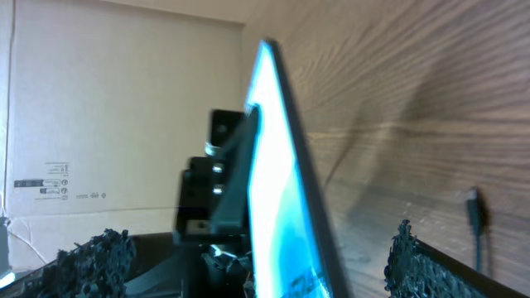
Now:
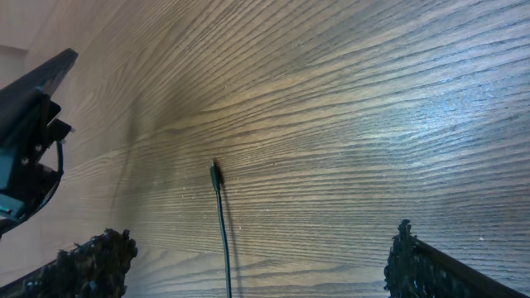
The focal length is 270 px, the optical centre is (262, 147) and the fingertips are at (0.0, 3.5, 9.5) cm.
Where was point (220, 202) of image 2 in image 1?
[479, 250]
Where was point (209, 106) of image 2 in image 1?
[482, 112]
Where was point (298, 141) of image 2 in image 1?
out of view
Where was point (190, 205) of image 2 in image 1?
[417, 229]
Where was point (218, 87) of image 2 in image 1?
[509, 86]
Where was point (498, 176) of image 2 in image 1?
out of view
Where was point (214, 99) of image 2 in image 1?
[498, 104]
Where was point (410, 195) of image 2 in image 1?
out of view
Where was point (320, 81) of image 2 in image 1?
out of view
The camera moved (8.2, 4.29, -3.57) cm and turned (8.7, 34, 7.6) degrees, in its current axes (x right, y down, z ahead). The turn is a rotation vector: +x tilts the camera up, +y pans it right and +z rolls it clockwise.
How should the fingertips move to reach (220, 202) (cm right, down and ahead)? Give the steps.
Match in image 1: (479, 250)
Lens distortion: small
Corrected for the turn = (479, 250) rotated by (-8.7, -34, -7.6) degrees = (301, 254)
Shift in x = 301 - 220 = 81 px
Pixels from centre = 301 - 262 = 39 px
Depth = (focal length × move right - pixels from centre × move ahead) / shift = (270 × 8.2 - 39 × (-3.57)) / 81 = (2214 - (-139.23)) / 81 = 2353.23 / 81 = 29.1 cm
Right of the camera = (x - centre x) × depth / focal length = (220 - 262) × 29.1 / 270 = -4.5 cm
Down from the camera = (y - centre y) × depth / focal length = (202 - 147) × 29.1 / 270 = 5.9 cm
From the fingertips = (right, down, depth) - fingertips = (-4.5, 5.9, 29.1) - (0.0, 3.5, 9.5) = (-4.5, 2.4, 19.6) cm
If I closed now, would that point be between the fingertips? no
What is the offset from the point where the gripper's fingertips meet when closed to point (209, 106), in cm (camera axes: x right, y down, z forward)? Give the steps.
Match in image 1: (482, 112)
Lens distortion: small
Corrected for the turn = (482, 112) rotated by (-8.7, -34, -7.6) degrees = (283, 144)
Shift in x = 283 - 209 = 74 px
Pixels from centre = 283 - 262 = 21 px
Depth = (focal length × move right - pixels from centre × move ahead) / shift = (270 × 8.2 - 21 × (-3.57)) / 74 = (2214 - (-74.97)) / 74 = 2288.97 / 74 = 30.9 cm
Right of the camera = (x - centre x) × depth / focal length = (209 - 262) × 30.9 / 270 = -6.1 cm
Down from the camera = (y - centre y) × depth / focal length = (106 - 147) × 30.9 / 270 = -4.7 cm
From the fingertips = (right, down, depth) - fingertips = (-6.1, -4.7, 30.9) - (0.0, 3.5, 9.5) = (-6.1, -8.2, 21.4) cm
If I closed now, would that point be between the fingertips? no
